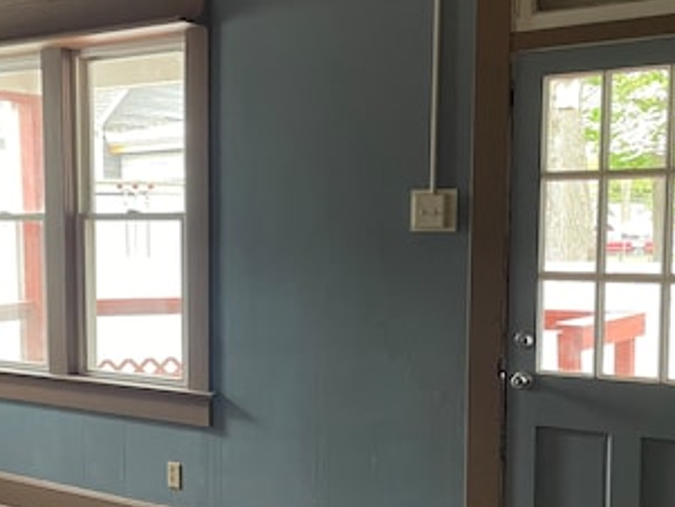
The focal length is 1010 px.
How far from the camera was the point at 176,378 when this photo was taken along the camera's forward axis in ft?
14.0

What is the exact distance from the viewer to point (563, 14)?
11.0 ft

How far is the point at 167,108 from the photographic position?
13.9 feet

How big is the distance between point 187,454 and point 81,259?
1.02m

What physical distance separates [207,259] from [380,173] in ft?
2.71

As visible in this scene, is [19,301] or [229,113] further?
[19,301]

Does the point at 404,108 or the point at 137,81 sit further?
the point at 137,81

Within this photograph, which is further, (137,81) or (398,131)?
(137,81)

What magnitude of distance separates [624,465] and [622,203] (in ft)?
2.71

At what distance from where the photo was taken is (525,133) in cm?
342

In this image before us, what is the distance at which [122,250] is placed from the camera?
4.36 m

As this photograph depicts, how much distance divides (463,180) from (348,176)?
0.43 metres

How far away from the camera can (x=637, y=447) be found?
129 inches

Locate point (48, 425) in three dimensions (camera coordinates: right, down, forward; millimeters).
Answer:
(-1342, 796, 4519)

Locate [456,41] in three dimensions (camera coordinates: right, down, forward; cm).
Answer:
(39, -71, 353)

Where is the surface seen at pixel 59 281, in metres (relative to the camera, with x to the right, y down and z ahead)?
(-1.25, 0.12, 4.43)

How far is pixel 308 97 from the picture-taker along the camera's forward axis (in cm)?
380

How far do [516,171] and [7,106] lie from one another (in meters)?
2.52

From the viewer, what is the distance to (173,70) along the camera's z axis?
423 cm

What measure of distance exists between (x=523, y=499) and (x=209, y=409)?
131 centimetres

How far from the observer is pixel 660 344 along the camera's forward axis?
326 cm
